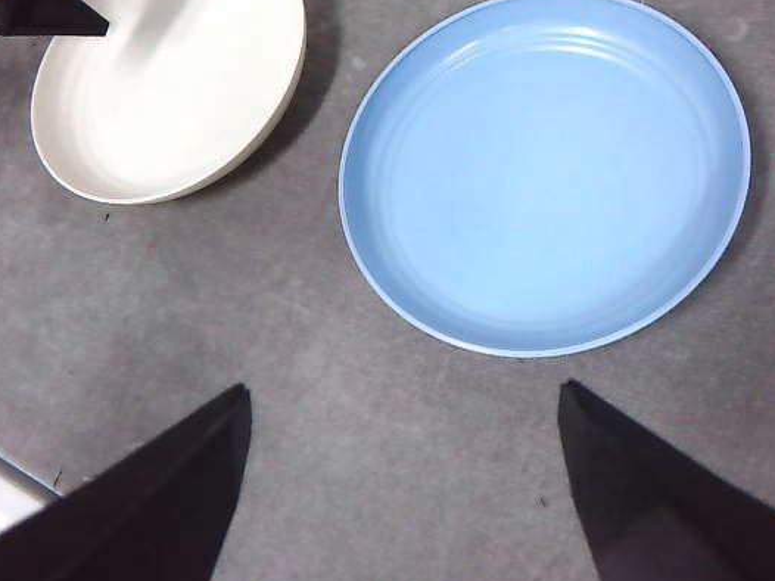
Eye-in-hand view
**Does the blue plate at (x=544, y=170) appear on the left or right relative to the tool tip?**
From what I can see, right.

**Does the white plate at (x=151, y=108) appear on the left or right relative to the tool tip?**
From what I can see, left.

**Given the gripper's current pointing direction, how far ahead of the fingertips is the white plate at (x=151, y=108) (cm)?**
Around 34.5 centimetres forward.

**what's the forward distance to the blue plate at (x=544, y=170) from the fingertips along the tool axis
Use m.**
Still 0.235 metres.

